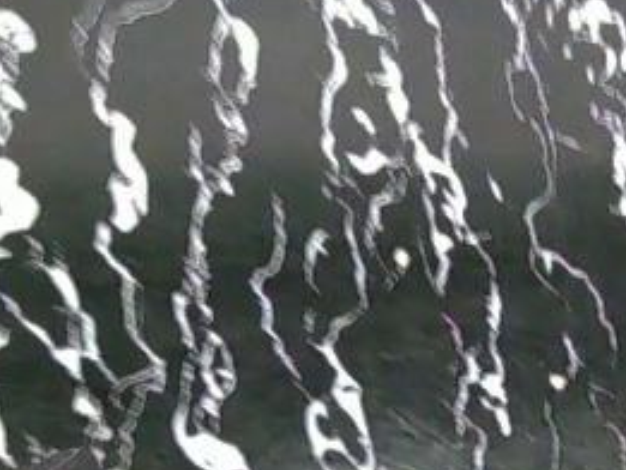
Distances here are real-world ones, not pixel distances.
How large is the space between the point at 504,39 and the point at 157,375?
0.780 feet

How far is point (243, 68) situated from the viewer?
0.443 m

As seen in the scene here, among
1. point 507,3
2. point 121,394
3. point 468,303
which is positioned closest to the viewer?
point 121,394

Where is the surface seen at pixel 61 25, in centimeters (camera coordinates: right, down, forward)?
(-11.0, -9.1, 43.6)

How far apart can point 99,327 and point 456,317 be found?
0.155 meters

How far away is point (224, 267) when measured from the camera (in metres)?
0.408

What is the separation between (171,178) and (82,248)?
49mm

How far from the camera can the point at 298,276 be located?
16.23 inches

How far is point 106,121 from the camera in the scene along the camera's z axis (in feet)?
1.389

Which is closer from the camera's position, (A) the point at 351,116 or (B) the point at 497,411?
(B) the point at 497,411

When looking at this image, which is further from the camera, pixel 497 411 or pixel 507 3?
pixel 507 3

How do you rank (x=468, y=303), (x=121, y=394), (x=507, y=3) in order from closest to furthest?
1. (x=121, y=394)
2. (x=468, y=303)
3. (x=507, y=3)

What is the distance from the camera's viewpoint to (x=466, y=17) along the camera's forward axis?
473 mm

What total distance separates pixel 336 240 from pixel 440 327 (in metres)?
0.060

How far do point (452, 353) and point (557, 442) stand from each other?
0.204 ft

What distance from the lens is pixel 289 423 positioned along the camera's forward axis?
0.389 m

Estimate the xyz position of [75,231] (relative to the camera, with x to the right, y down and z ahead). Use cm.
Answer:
(-9.9, 0.0, 40.4)

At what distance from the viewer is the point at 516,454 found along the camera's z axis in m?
0.399

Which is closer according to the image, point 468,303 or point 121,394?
point 121,394

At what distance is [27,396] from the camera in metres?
0.376

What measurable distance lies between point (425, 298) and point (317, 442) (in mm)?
82

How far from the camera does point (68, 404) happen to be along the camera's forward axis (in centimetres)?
37.8

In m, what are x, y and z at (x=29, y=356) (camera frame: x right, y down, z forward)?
(-0.114, 0.050, 0.382)
